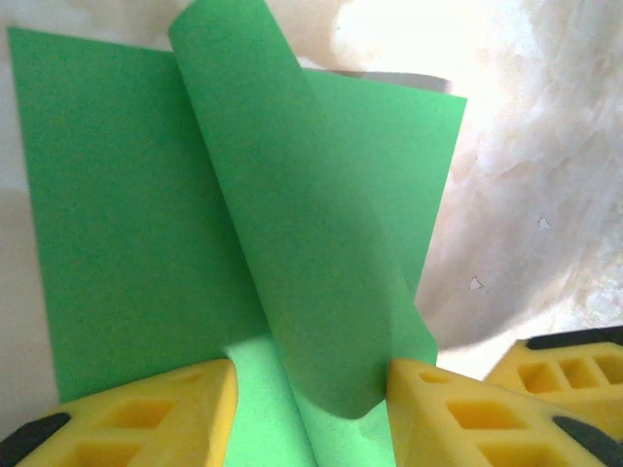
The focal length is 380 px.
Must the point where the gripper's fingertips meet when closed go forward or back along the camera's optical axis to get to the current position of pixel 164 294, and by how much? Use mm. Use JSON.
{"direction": "back", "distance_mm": 18}

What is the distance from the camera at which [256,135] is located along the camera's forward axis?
65 millimetres

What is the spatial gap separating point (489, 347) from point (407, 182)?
0.12m

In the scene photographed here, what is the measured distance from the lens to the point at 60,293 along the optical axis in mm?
64

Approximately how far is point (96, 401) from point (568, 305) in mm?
272

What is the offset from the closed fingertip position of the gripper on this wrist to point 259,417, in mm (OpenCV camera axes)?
(-13, 15, 10)

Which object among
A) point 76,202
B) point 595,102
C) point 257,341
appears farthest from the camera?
point 595,102

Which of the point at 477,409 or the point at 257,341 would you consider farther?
the point at 257,341

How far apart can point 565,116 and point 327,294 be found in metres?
0.14

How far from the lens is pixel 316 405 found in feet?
0.30

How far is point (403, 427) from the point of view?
0.263 feet

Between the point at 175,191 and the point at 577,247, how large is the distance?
231mm

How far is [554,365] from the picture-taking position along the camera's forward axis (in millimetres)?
125

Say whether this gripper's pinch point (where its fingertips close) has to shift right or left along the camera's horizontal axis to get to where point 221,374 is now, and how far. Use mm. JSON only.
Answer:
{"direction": "left", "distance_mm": 19}

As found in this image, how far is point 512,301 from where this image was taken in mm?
185

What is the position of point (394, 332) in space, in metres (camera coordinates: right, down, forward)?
(0.021, 0.023, 0.091)

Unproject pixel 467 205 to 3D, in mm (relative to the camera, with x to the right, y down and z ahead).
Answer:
(56, -11, 131)

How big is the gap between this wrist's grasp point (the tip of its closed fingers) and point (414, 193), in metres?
0.06

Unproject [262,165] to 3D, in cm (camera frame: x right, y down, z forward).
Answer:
(-0.7, -1.2, 6.7)

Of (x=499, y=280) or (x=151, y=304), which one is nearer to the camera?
(x=151, y=304)

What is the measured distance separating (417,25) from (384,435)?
0.10 m

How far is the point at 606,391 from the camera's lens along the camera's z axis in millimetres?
115

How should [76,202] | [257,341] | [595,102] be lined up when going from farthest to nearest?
[595,102]
[257,341]
[76,202]

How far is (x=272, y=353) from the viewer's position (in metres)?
0.10

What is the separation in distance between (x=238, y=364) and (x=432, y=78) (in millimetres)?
88

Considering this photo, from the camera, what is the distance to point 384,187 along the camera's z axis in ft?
0.33

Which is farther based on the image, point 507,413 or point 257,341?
point 257,341
